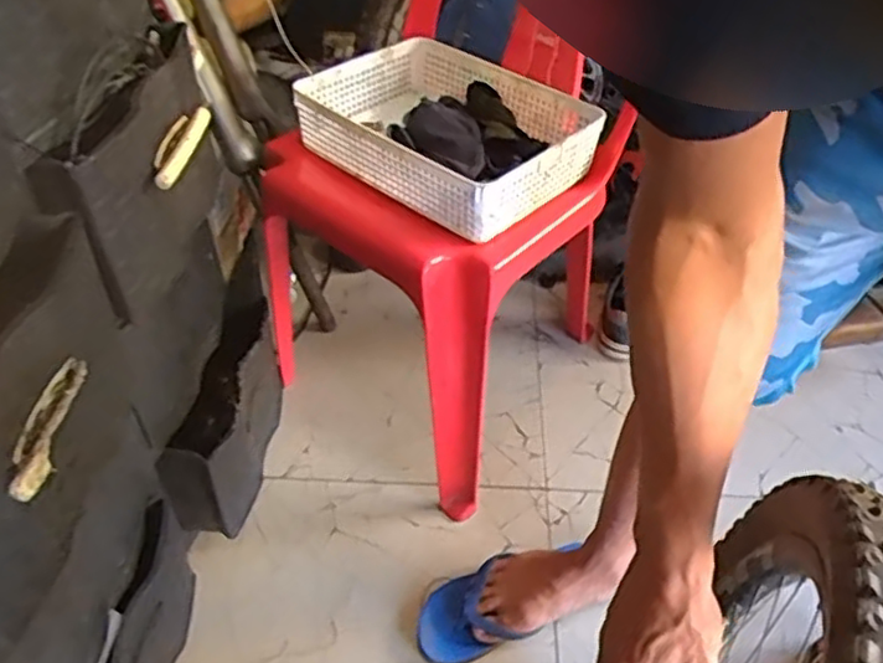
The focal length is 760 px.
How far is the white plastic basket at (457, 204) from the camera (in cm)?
97.0
